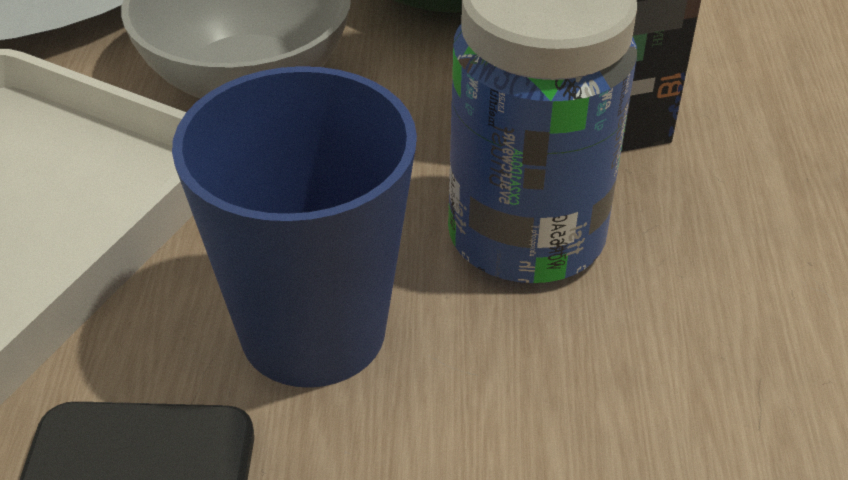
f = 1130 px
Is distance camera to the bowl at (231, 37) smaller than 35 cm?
no

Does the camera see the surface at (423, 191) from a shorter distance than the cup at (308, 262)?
no

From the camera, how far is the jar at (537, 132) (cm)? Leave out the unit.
36

